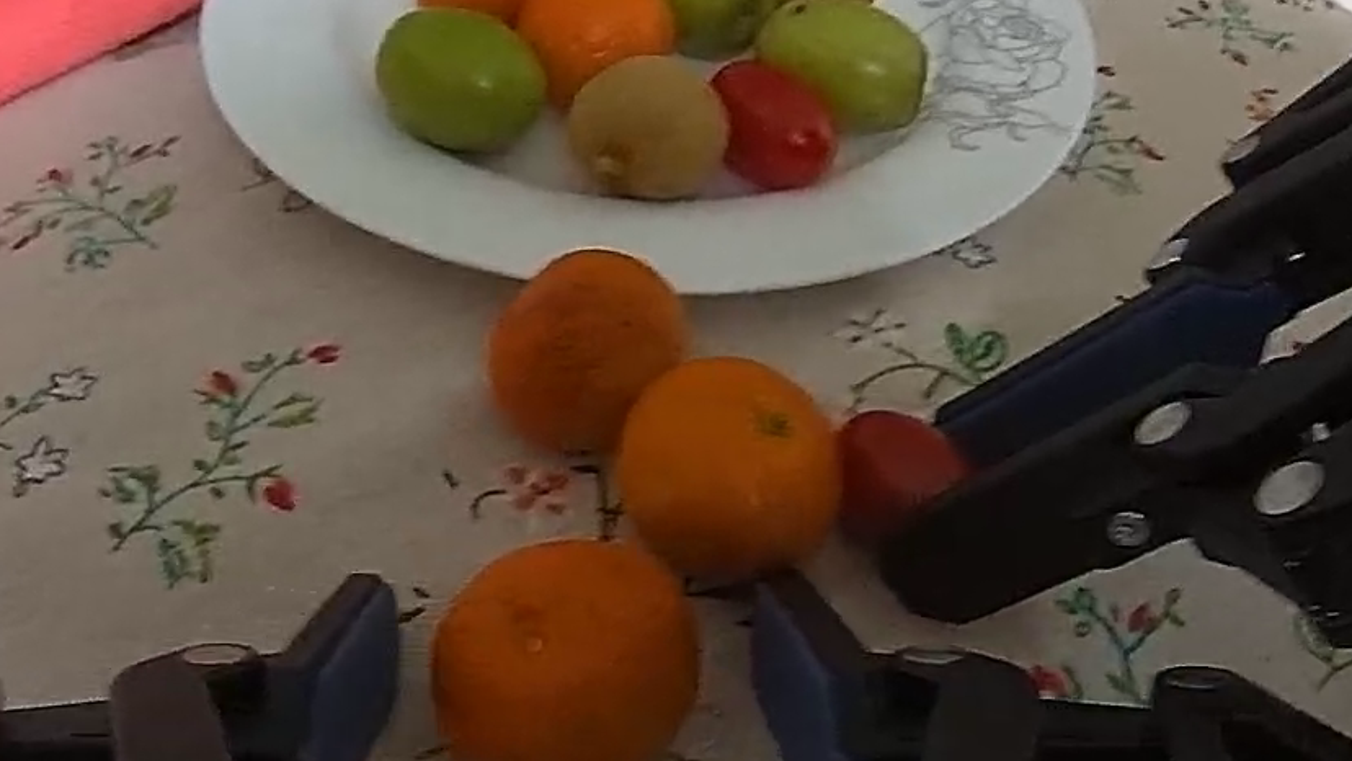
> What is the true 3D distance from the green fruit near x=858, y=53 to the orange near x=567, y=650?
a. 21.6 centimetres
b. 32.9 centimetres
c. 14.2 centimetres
c.
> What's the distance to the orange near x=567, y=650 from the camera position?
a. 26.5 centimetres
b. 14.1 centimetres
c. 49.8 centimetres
b.
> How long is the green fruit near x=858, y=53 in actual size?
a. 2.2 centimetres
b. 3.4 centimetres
b.
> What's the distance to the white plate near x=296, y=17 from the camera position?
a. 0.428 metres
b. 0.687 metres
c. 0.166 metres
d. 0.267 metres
d.
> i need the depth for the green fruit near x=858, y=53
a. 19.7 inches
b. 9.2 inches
b.
